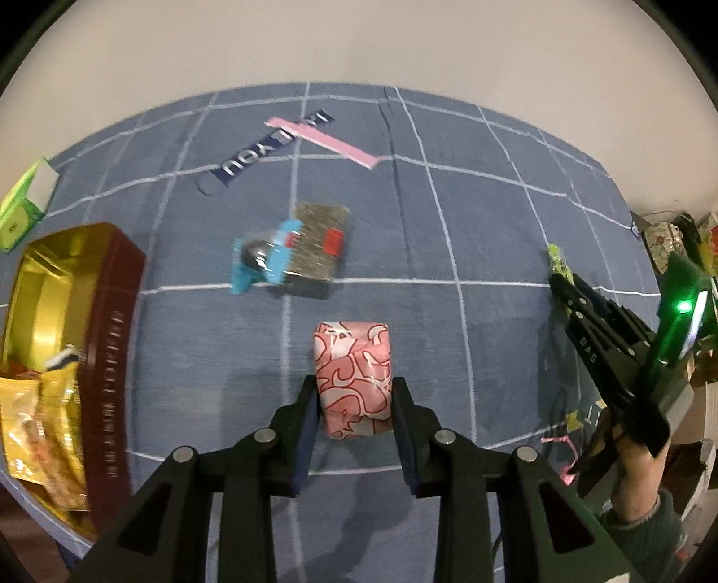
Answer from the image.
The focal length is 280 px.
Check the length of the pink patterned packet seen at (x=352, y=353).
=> Roughly 4.9 centimeters.
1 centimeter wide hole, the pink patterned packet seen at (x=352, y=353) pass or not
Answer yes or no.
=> No.
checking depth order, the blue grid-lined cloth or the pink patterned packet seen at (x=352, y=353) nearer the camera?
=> The pink patterned packet.
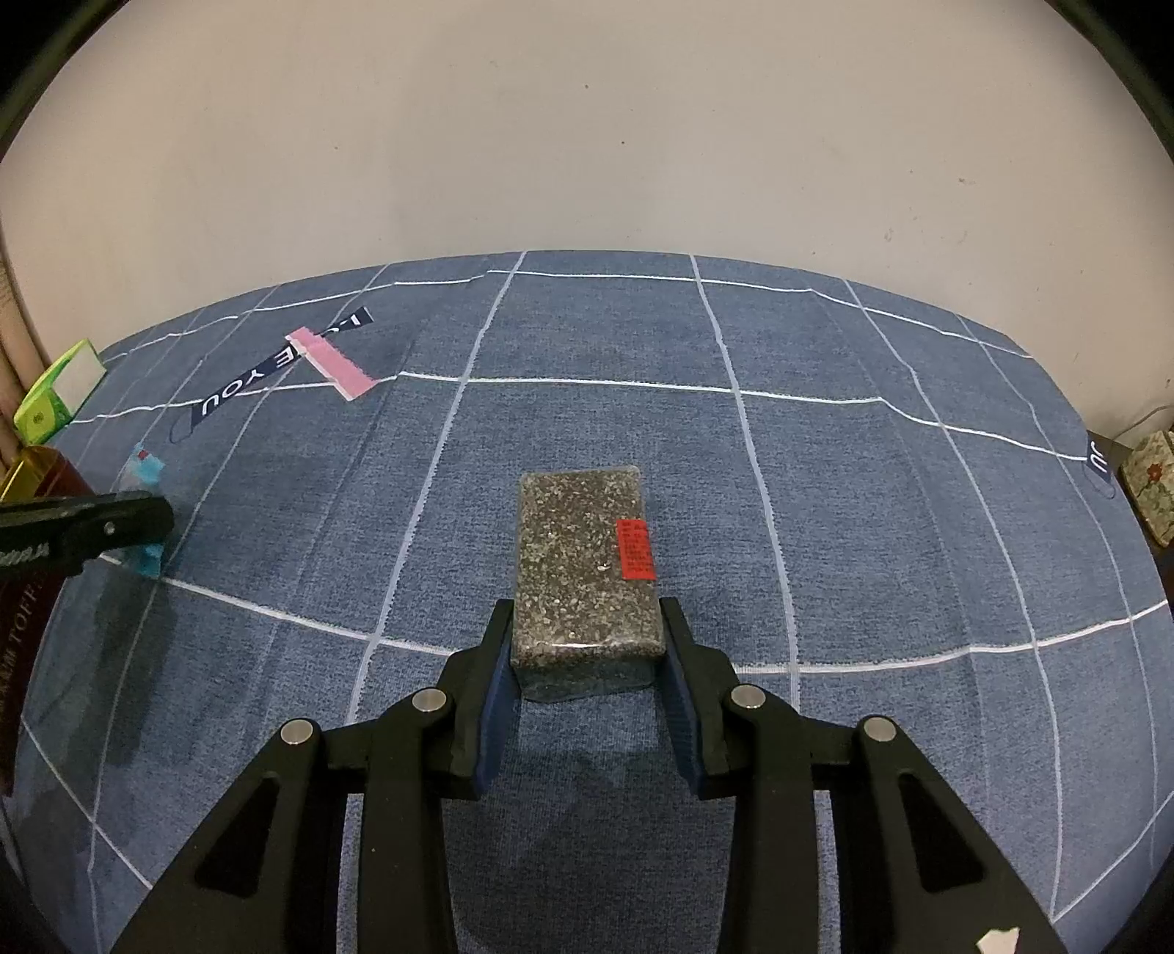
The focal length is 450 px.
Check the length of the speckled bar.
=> Roughly 6.2 centimeters.
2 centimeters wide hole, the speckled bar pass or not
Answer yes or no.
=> No.
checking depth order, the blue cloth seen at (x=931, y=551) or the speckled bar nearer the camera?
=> The speckled bar.
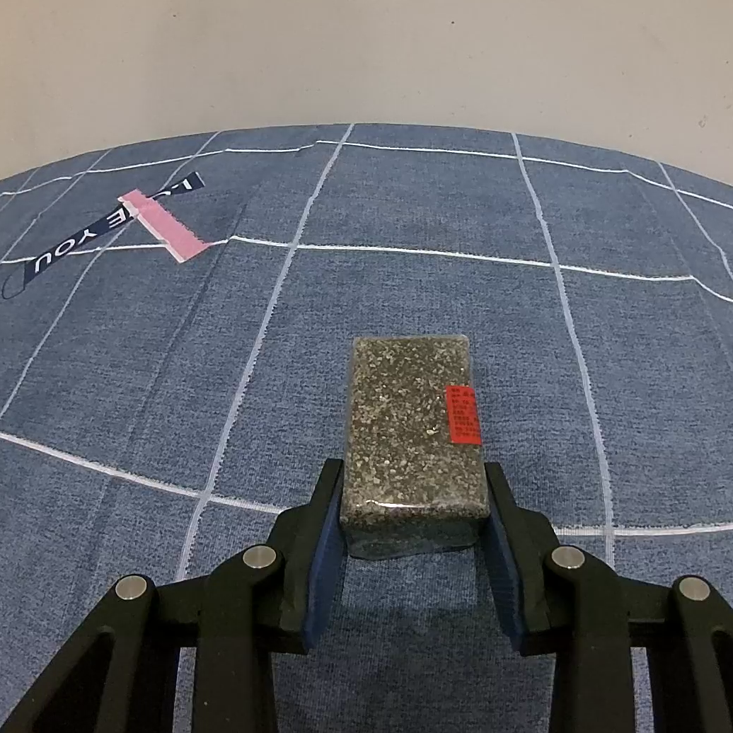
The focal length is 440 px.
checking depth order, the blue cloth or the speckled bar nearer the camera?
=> The speckled bar.
